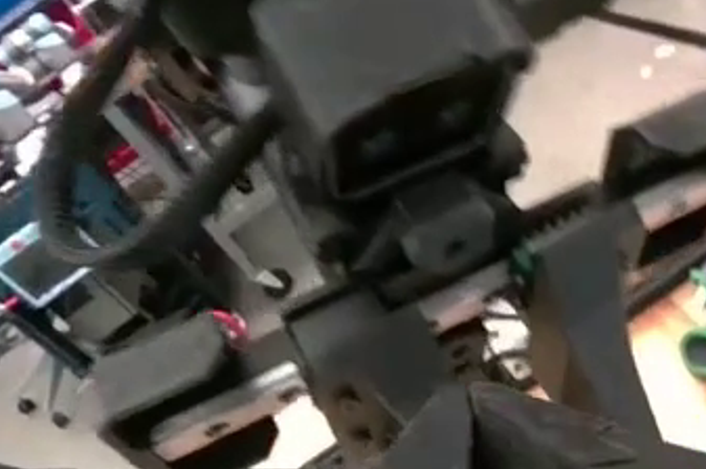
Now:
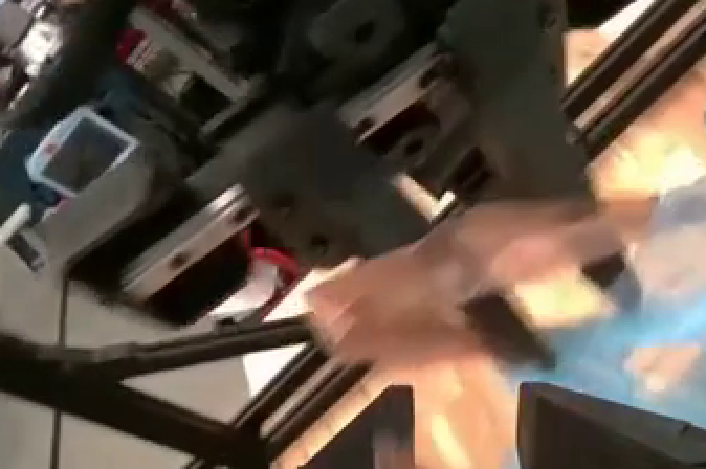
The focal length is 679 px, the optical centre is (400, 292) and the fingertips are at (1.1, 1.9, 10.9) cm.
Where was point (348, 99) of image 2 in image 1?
[419, 301]
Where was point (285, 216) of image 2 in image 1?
[344, 407]
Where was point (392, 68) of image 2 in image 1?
[460, 278]
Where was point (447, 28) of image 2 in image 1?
[524, 253]
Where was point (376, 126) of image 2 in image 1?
[439, 327]
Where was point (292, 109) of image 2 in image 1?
[370, 305]
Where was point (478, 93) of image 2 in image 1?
[535, 314]
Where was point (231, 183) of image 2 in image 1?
[283, 360]
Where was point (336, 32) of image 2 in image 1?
[430, 244]
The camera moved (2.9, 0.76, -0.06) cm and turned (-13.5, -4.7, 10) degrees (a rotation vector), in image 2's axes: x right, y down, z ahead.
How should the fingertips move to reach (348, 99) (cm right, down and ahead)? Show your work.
Match in image 1: (419, 301)
Lens distortion: small
With the camera's turn undone = (419, 301) rotated by (13.5, 4.7, -10) degrees = (463, 130)
Shift in x = 463 - 348 = 115 px
Pixels from centre = 463 - 400 = 63 px
Depth = (focal length · move right - pixels from centre · move ahead) / shift = (679 · 2.9 - 63 · (-0.06)) / 115 = (1969.1 - (-3.78)) / 115 = 1972.88 / 115 = 17.2 cm
Right of the camera = (x - centre x) · depth / focal length = (348 - 400) · 17.2 / 679 = -1.3 cm
Down from the camera = (y - centre y) · depth / focal length = (99 - 292) · 17.2 / 679 = -4.9 cm
From the fingertips = (right, down, depth) - fingertips = (-1.3, -4.9, 17.2) - (1.1, 1.9, 10.9) = (-2.4, -6.8, 6.3) cm
Between the fingers? no
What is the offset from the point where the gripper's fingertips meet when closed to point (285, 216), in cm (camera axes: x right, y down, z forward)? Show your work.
Match in image 1: (344, 407)
Lens distortion: small
With the camera's turn undone = (344, 407) rotated by (13.5, 4.7, -10) degrees = (407, 249)
Shift in x = 407 - 285 = 122 px
Pixels from centre = 407 - 400 = 7 px
Depth = (focal length · move right - pixels from centre · move ahead) / shift = (679 · 2.9 - 7 · (-0.06)) / 122 = (1969.1 - (-0.42)) / 122 = 1969.52 / 122 = 16.1 cm
Right of the camera = (x - centre x) · depth / focal length = (285 - 400) · 16.1 / 679 = -2.7 cm
Down from the camera = (y - centre y) · depth / focal length = (216 - 292) · 16.1 / 679 = -1.8 cm
From the fingertips = (right, down, depth) - fingertips = (-2.7, -1.8, 16.1) - (1.1, 1.9, 10.9) = (-3.8, -3.7, 5.2) cm
Between the fingers? no
